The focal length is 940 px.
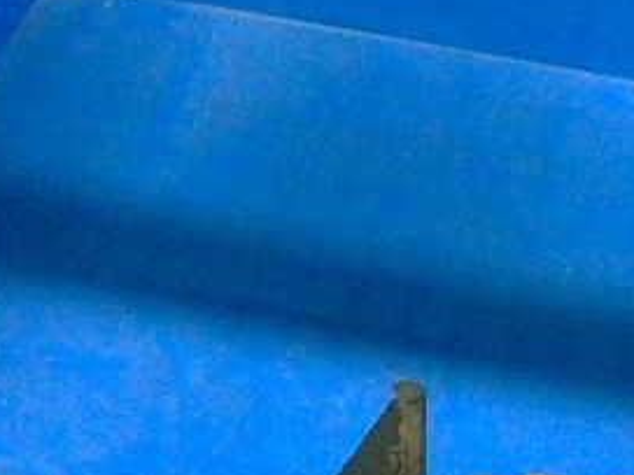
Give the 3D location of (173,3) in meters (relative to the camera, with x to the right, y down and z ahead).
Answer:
(-0.066, -0.111, 0.456)

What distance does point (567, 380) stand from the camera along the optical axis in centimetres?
34.9

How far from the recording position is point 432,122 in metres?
0.412

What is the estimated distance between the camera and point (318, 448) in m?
0.344

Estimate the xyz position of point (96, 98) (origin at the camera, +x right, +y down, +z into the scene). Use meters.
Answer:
(-0.096, -0.062, 0.439)

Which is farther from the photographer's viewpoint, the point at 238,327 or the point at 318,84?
the point at 318,84

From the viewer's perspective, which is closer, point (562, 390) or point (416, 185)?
point (562, 390)

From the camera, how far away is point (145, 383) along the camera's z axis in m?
0.366

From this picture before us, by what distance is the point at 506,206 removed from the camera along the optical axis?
390 mm

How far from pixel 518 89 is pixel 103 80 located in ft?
0.617

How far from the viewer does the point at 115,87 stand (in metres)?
0.441

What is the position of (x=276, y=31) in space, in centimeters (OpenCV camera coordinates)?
(-1.8, -9.6, 44.1)

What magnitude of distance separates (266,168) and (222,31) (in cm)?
7.8

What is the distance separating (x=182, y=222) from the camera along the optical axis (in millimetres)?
402

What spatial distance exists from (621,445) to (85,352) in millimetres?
205

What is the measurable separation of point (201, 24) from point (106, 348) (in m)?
0.162

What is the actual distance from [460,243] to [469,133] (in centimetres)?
5.4

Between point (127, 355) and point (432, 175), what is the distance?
14.3 centimetres

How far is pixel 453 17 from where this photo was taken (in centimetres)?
40.7

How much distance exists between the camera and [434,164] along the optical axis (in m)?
0.402

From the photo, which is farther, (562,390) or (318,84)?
(318,84)
